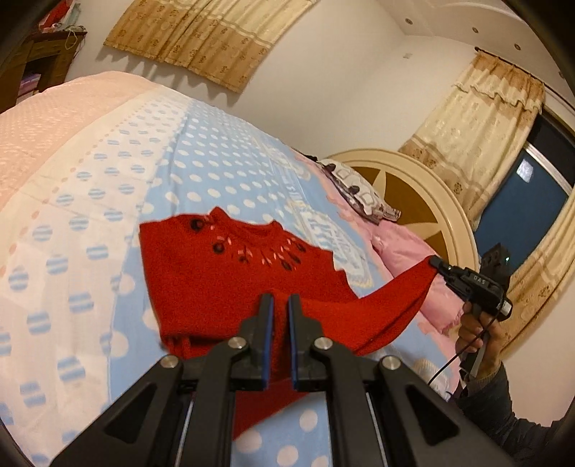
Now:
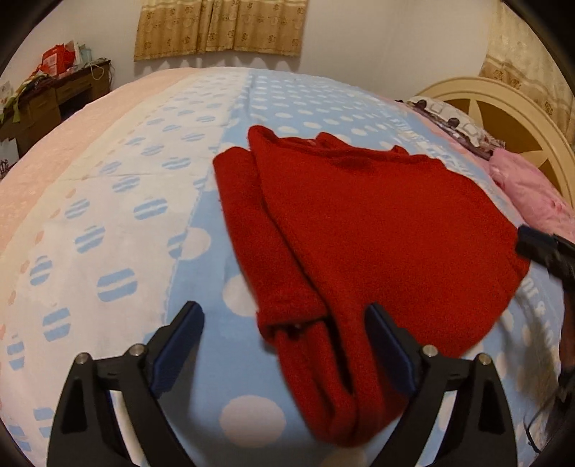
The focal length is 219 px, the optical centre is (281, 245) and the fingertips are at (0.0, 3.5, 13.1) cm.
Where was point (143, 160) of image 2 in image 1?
[89, 202]
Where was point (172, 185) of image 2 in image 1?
[110, 236]
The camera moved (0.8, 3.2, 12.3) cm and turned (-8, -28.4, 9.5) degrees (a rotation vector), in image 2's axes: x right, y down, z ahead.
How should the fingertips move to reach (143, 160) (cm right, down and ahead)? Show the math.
Same point in image 1: (89, 202)
Lens distortion: too large to triangulate
Estimated depth ≈ 20.2 cm
Right of the camera ≈ -15.9 cm
Down from the camera ≈ -9.8 cm
Offset = (right, down, depth) − fingertips = (-15.9, -9.8, 20.2) − (0.0, 3.5, 13.1) = (-15.9, -13.3, 7.1) cm
Would the fingertips close on that exact spot? no
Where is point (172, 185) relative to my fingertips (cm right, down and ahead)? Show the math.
Same point in image 1: (110, 236)
Lens distortion: too large to triangulate
Estimated depth ≈ 18.0 cm
Right of the camera ≈ -10.0 cm
Down from the camera ≈ -5.6 cm
Offset = (right, down, depth) − fingertips = (-10.0, -5.6, 18.0) − (0.0, 3.5, 13.1) = (-10.0, -9.1, 4.9) cm
Would the fingertips close on that exact spot? no
